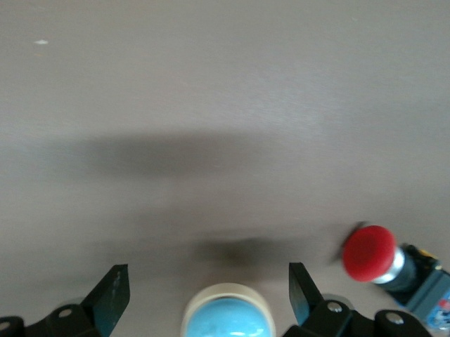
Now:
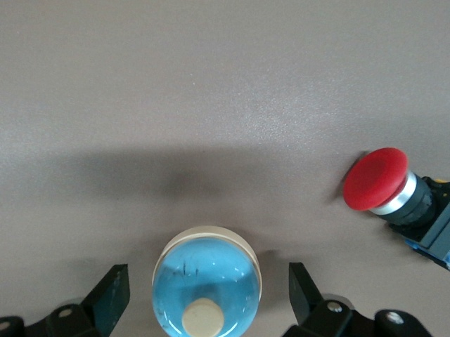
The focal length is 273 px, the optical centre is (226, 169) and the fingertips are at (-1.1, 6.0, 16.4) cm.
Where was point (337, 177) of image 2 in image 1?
[337, 242]
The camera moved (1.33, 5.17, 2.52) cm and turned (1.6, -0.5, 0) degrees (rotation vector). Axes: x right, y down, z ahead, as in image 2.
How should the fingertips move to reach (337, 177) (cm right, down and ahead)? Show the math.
In image 1: (337, 242)
Lens distortion: small
With the camera's turn undone = (337, 242) rotated by (-1.6, 0.5, 0) degrees = (341, 251)
Disparity in y = 251 − 177 = 74 px
Pixels from centre = 251 − 169 = 82 px
Depth = (focal length × move down − pixels from centre × move ahead) / disparity = (273 × 5.17 − 82 × 2.52) / 74 = (1411.41 − 206.64) / 74 = 1204.77 / 74 = 16.3 cm
Right of the camera = (x − centre x) × depth / focal length = (337 − 226) × 16.3 / 273 = 6.6 cm
Down from the camera = (y − centre y) × depth / focal length = (177 − 169) × 16.3 / 273 = 0.5 cm
Offset = (right, down, depth) − fingertips = (6.6, 0.5, 16.3) − (-1.1, 6.0, 16.4) = (7.7, -5.5, -0.1) cm
Between the fingers? no
